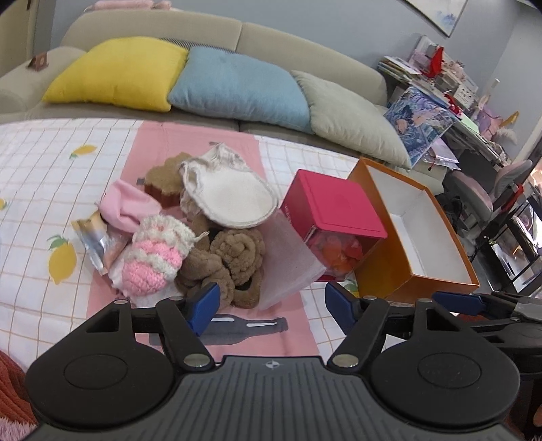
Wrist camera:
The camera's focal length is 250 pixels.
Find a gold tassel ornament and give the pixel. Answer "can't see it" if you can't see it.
can't see it

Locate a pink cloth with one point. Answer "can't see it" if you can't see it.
[127, 204]

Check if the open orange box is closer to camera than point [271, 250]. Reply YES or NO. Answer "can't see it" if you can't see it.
NO

